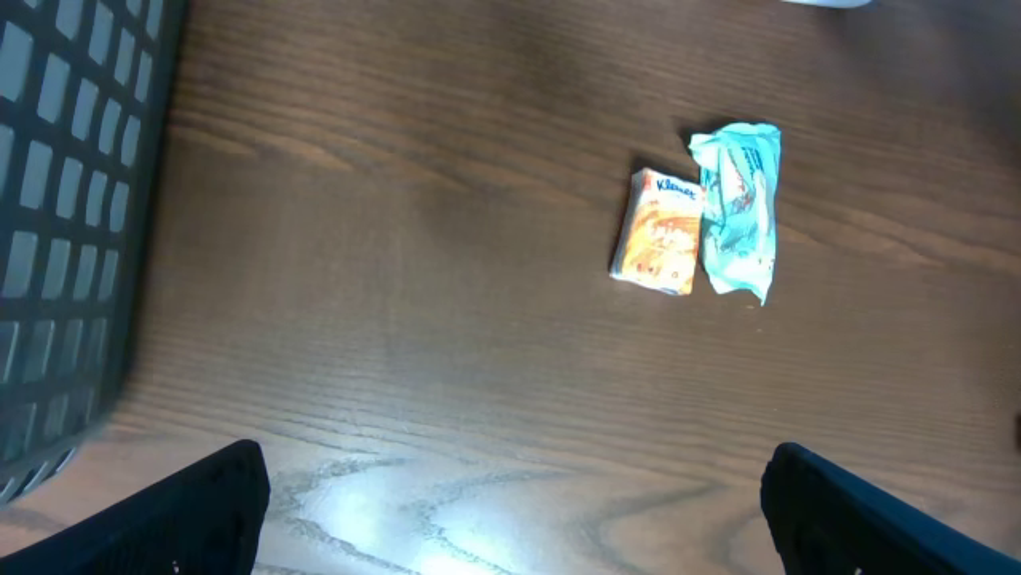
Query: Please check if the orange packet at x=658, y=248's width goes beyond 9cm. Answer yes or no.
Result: no
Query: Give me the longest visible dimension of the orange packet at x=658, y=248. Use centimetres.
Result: about 7.3cm
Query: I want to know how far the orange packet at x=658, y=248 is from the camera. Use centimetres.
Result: about 33.3cm
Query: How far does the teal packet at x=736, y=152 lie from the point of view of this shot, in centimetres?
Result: about 33.8cm
